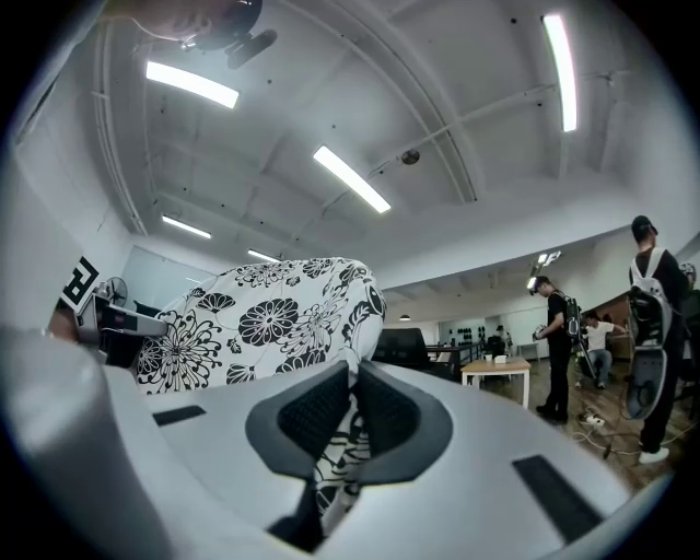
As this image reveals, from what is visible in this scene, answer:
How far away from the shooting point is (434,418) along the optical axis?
46 mm

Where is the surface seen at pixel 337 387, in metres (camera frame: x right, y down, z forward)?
(-0.009, 0.065, 0.088)

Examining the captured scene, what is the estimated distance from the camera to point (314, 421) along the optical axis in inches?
2.68

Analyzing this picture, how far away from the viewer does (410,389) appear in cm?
6.7

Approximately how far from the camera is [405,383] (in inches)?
2.89

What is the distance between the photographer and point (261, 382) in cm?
6.7

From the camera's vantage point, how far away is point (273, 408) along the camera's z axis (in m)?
0.05

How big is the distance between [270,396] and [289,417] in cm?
1.2

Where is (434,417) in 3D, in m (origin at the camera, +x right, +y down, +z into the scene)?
(0.030, 0.051, 0.047)

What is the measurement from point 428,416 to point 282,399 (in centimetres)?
5.8

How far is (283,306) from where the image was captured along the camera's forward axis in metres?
0.21

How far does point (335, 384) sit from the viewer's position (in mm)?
86

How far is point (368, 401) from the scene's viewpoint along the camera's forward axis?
0.293 ft

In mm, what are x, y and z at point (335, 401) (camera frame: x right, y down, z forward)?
(-10, 74, 86)

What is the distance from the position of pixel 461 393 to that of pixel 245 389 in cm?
9.8
